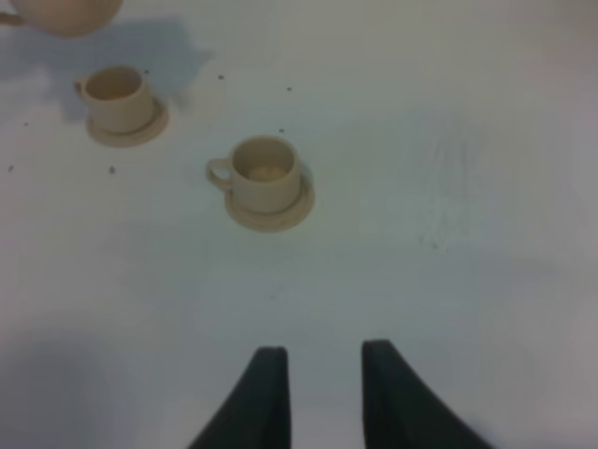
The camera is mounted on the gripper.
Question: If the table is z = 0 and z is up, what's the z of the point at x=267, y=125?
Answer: approximately 0.0 inches

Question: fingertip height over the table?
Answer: approximately 9.9 inches

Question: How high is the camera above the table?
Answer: approximately 14.3 inches

